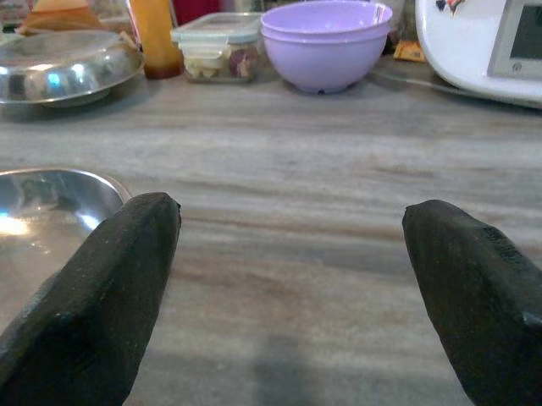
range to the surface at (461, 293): 7.1 centimeters.
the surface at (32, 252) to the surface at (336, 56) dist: 30.0 centimeters.
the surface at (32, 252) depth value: 18.6 centimeters.
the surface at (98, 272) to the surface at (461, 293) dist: 7.2 centimeters.
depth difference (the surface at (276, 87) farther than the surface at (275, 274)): 22.9 centimeters.
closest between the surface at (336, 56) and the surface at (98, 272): The surface at (98, 272).
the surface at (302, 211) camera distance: 22.0 centimeters.
